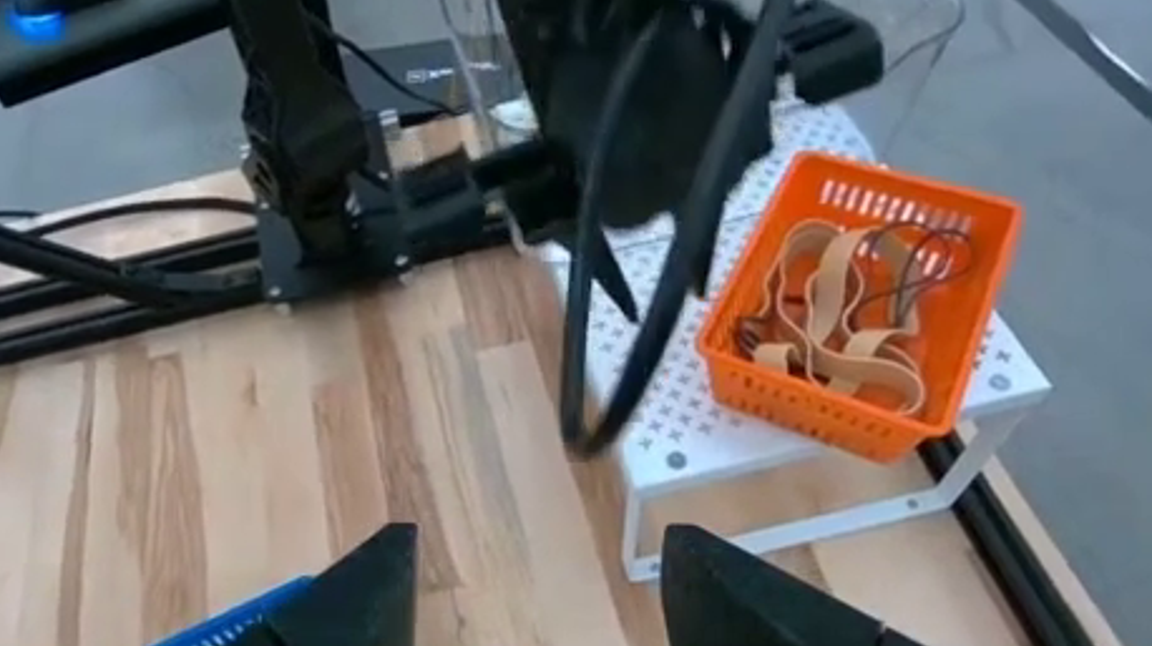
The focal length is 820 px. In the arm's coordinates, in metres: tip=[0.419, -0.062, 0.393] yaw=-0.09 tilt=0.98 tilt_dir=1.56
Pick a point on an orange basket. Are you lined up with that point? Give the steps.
Orange basket: pixel (833, 189)
Going straight down, the gripper lands: below the picture
Offset right in the picture ~ 0.170 m
Offset up in the picture ~ 0.321 m
Picture right, in the arm's axes = (cos(yaw), sin(yaw)) = (cos(-0.09), sin(-0.09)) = (0.996, -0.090)
Picture up, in the arm's axes = (-sin(yaw), cos(yaw)) = (0.090, 0.996)
Move = offset right * picture right + offset up * picture up = 0.170 * (0.996, -0.090) + 0.321 * (0.090, 0.996) = (0.198, 0.304) m
New position = tip + move = (0.419, -0.062) + (0.198, 0.304) = (0.617, 0.242) m
Length of the move = sqrt(0.198**2 + 0.304**2) = 0.363 m
Lined up (within 0.02 m)? 0.363 >= 0.02, so no
